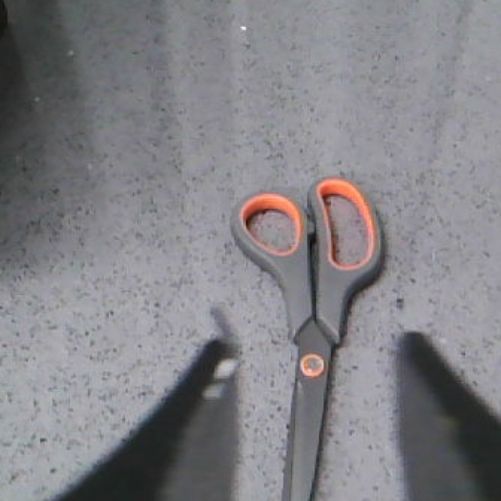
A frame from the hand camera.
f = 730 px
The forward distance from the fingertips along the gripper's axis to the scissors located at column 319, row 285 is 8.3 inches.
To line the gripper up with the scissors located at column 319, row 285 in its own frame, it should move 0.1 inches to the right and 3.7 inches down.
